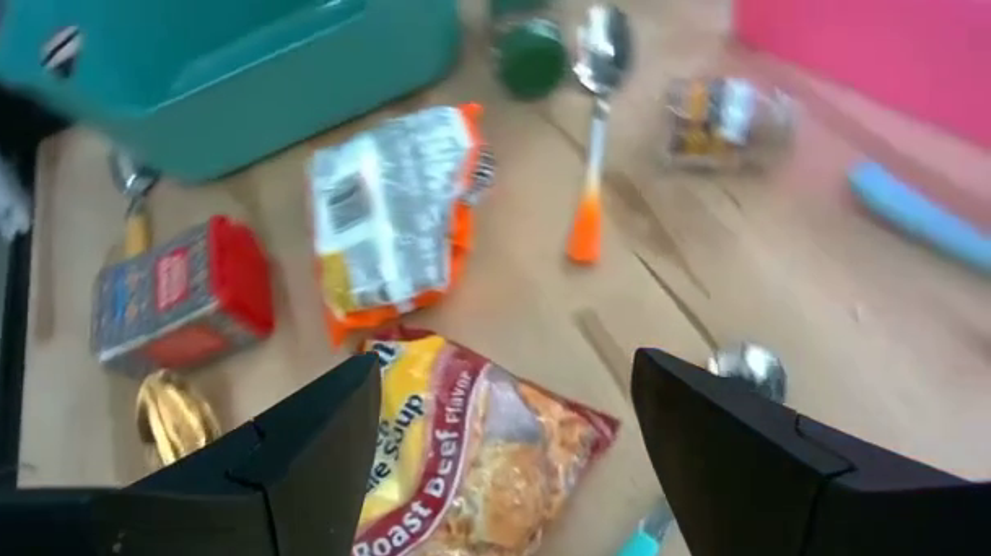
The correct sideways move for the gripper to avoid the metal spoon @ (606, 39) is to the left.
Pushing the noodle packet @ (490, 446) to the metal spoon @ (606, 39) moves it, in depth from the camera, farther
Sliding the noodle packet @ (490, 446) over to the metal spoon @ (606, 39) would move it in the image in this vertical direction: up.
